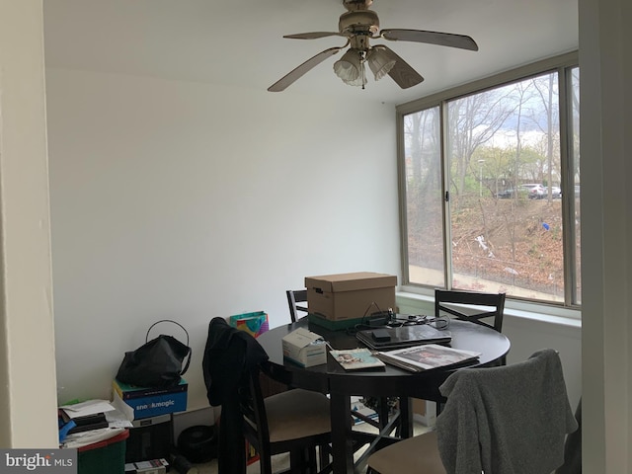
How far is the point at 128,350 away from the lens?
10.2ft

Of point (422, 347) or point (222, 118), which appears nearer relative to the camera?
point (422, 347)

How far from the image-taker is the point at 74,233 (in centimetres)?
296

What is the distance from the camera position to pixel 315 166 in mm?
3850

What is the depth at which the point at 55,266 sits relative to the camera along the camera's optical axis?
2.88 m

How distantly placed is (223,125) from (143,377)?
1.81 meters

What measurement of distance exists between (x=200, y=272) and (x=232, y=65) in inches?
56.2

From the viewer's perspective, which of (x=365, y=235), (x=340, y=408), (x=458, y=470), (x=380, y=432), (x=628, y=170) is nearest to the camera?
(x=628, y=170)

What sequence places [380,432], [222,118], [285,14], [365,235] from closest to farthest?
[285,14], [380,432], [222,118], [365,235]

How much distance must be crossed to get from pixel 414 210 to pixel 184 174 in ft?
6.66

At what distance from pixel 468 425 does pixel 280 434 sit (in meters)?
0.92

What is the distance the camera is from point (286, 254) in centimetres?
371

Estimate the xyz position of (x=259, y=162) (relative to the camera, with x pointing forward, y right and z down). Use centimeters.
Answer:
(360, -44, -57)

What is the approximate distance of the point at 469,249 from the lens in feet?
12.3

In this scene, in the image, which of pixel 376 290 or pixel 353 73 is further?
pixel 376 290

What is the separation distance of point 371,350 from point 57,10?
210cm

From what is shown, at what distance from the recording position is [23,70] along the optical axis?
0.36 m

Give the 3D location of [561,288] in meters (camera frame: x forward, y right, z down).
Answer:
(3.11, 1.62, 0.34)

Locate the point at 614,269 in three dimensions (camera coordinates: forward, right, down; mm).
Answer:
(1164, 740, 80)

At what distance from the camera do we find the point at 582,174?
1.25 meters

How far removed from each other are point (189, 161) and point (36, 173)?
10.1ft

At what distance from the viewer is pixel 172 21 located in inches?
91.0
